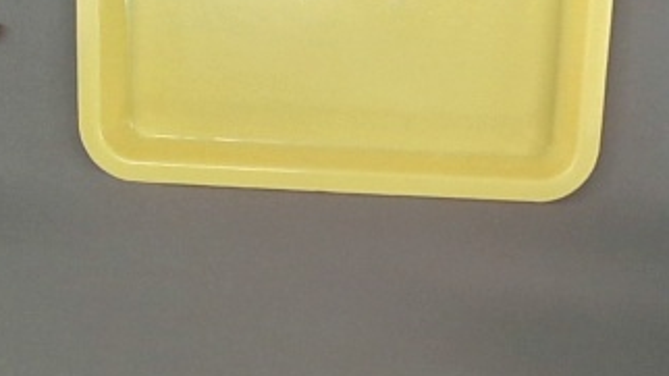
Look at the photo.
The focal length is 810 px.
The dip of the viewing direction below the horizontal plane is 76°.
